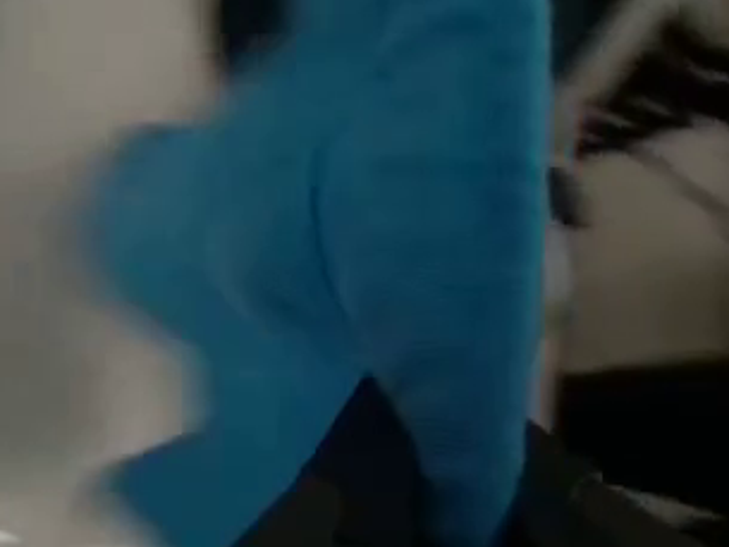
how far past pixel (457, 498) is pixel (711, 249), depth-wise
225.7 centimetres

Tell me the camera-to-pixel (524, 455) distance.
7.8 centimetres

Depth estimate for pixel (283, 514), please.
6.6 centimetres

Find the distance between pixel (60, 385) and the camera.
35.7 centimetres

